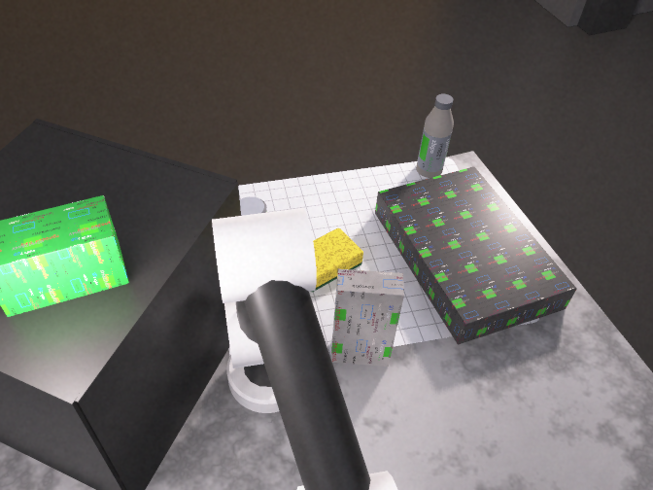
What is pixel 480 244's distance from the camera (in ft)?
3.35

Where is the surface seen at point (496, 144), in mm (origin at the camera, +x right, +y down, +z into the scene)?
(674, -401, 2497)

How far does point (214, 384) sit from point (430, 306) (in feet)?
1.20

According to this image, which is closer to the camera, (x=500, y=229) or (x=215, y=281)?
(x=215, y=281)

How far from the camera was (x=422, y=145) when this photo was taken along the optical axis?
1169 mm

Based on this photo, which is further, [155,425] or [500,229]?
[500,229]

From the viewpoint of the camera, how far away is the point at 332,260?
3.329ft

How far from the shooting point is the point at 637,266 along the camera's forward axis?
6.879 feet

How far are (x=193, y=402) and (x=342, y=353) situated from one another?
0.737ft

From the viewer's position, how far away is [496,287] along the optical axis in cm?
96.2

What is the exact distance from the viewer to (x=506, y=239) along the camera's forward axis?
1029mm

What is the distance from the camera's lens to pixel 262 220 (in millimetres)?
613

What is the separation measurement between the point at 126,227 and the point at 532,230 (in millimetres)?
730

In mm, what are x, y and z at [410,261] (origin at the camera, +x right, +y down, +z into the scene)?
(140, 27, 1040)

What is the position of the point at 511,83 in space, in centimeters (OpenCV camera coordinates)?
(81.9, -71.8, 278.6)

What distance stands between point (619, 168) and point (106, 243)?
7.473ft

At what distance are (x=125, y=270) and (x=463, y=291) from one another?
519mm

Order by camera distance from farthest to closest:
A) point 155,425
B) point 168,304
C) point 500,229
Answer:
point 500,229 > point 155,425 > point 168,304

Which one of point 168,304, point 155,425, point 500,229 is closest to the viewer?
point 168,304

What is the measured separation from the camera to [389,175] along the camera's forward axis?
1207 mm

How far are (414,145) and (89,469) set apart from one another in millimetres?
1985

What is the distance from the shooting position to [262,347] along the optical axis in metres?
0.62
